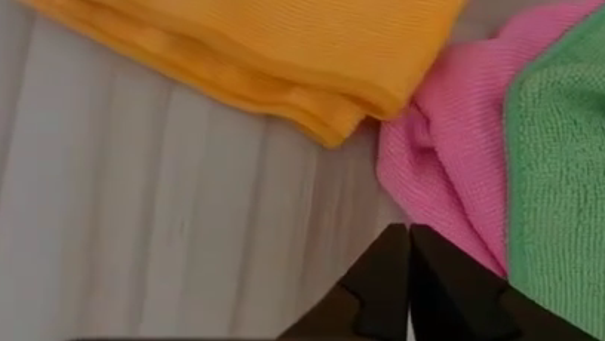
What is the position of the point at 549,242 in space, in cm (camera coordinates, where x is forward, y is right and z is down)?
(15.4, 8.4, 2.5)

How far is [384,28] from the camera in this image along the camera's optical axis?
0.16 meters

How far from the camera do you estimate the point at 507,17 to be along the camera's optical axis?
0.650ft

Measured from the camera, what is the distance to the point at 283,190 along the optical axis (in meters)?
0.20

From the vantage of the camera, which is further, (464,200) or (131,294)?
(131,294)

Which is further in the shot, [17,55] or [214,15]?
[17,55]

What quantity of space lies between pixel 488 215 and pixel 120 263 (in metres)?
0.14

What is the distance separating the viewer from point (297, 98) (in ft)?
0.58

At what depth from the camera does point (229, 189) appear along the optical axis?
0.642 ft

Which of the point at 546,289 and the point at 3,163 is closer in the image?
the point at 546,289

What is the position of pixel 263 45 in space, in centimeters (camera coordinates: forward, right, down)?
(16.6, -1.3, -4.2)

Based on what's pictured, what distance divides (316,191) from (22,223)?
110mm

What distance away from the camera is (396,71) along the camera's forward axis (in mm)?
160

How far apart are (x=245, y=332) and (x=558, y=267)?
0.12 meters

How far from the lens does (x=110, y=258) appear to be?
19.5 cm

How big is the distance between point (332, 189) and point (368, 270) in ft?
0.39

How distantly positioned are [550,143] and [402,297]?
11.3cm

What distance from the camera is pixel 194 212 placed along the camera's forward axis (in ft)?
0.64

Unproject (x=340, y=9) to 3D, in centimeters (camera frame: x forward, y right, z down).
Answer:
(16.1, 1.3, -5.4)

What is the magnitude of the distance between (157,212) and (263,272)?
0.05 m

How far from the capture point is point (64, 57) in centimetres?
19.8
